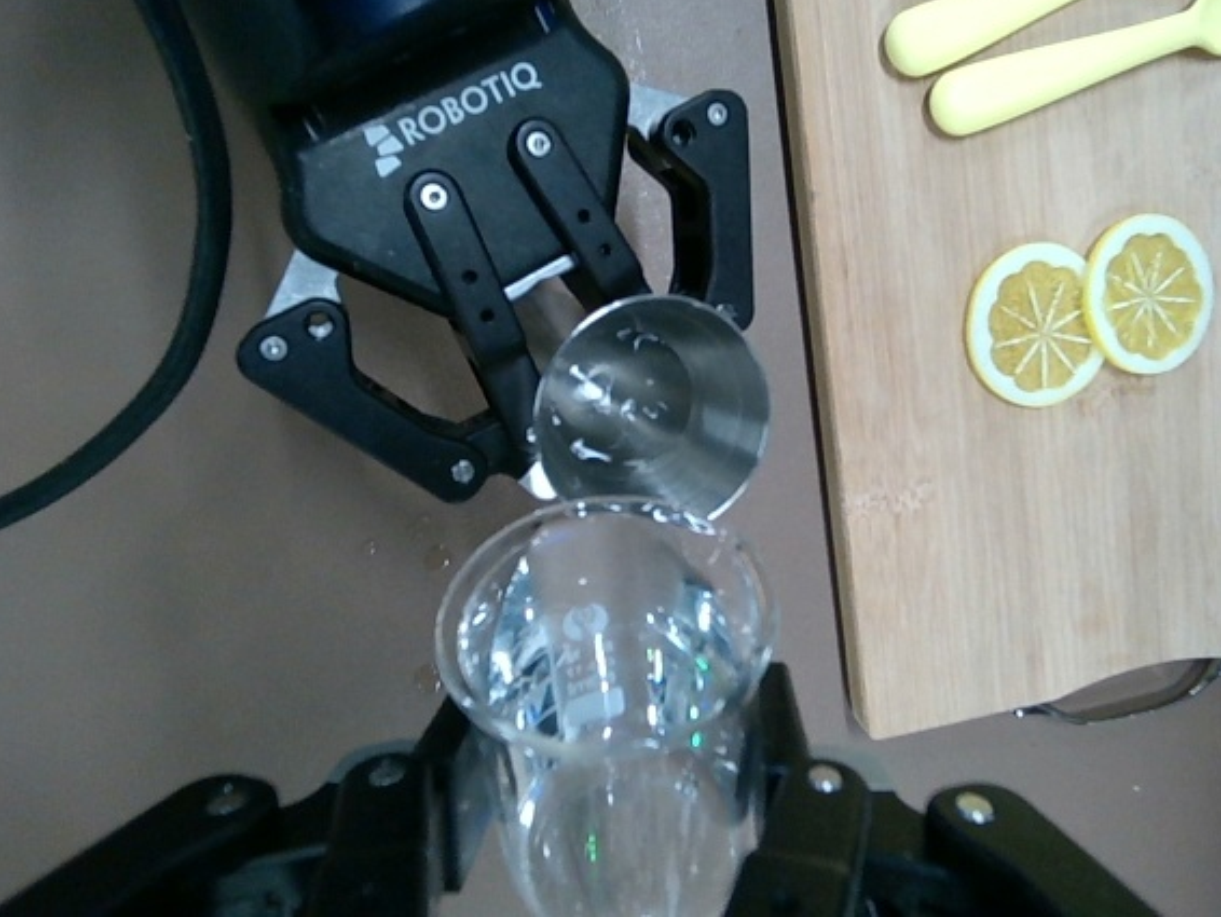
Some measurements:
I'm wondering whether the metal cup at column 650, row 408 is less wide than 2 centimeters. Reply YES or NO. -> NO
